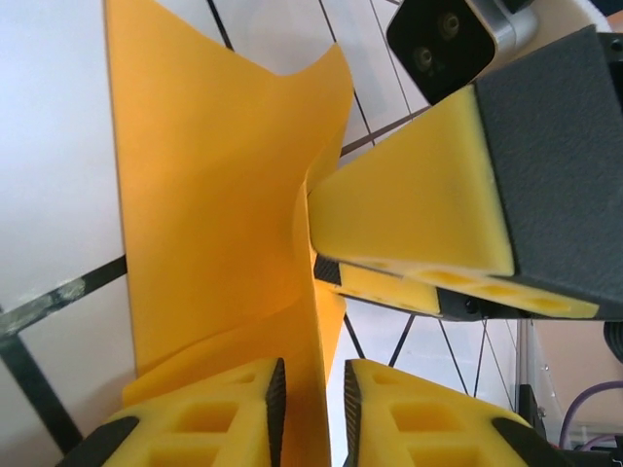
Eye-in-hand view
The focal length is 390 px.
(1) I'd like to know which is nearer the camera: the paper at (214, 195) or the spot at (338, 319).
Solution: The paper at (214, 195).
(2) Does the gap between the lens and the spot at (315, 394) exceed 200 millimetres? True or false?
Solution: False.
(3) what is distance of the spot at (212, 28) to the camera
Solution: 132 millimetres.
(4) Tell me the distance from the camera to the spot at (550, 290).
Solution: 67 millimetres.
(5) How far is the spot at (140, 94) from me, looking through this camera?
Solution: 101 millimetres.
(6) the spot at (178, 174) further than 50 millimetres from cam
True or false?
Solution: True.
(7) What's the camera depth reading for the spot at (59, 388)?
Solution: 72 millimetres.
